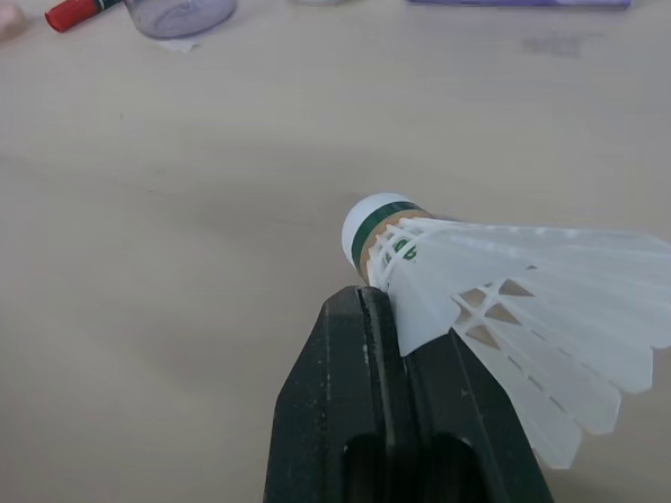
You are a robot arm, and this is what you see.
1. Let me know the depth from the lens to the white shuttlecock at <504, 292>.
10.3cm
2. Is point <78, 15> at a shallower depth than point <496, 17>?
no
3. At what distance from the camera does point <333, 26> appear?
26.5cm
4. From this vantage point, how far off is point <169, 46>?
27.8cm
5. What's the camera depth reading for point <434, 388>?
6.1cm
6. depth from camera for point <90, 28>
31.6cm
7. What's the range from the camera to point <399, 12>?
26.4cm
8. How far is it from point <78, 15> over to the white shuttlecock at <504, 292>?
36.3cm
